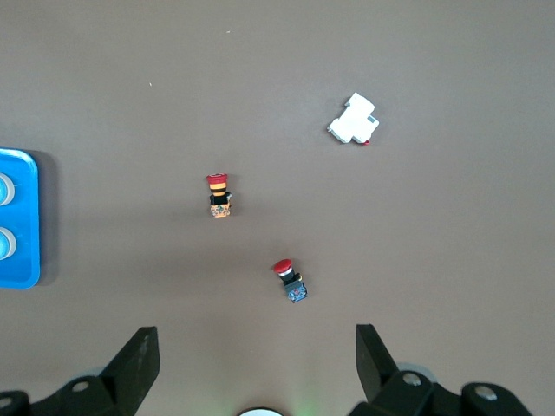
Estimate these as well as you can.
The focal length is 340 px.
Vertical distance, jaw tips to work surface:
47.9 centimeters.
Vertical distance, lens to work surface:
63.1 centimeters.
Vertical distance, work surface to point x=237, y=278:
0.0 centimeters.
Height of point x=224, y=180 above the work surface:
2.5 centimeters.
